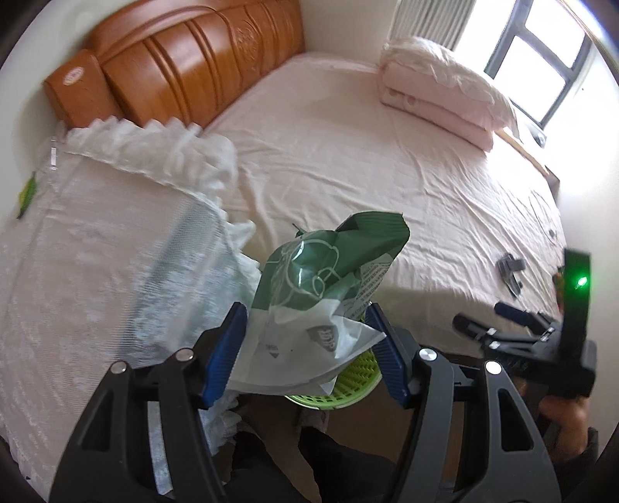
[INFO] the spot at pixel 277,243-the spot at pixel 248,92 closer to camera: the spot at pixel 277,243
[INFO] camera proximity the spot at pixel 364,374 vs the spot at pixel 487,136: the spot at pixel 364,374
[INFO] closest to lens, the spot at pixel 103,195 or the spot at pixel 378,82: the spot at pixel 103,195
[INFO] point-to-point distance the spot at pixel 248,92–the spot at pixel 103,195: 88.9 cm
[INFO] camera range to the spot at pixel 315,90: 90.9 cm
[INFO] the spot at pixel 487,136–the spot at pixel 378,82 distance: 63.1 cm
